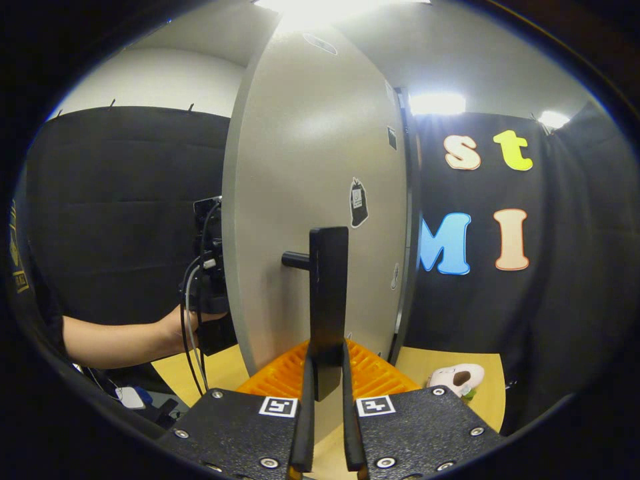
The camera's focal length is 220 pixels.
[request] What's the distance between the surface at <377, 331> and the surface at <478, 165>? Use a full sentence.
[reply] The distance from the surface at <377, 331> to the surface at <478, 165> is 102.7 centimetres.
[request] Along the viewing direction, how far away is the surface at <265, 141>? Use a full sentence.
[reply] The estimated depth of the surface at <265, 141> from the camera is 11.2 centimetres.
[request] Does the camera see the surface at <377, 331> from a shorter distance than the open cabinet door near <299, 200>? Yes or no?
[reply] No.
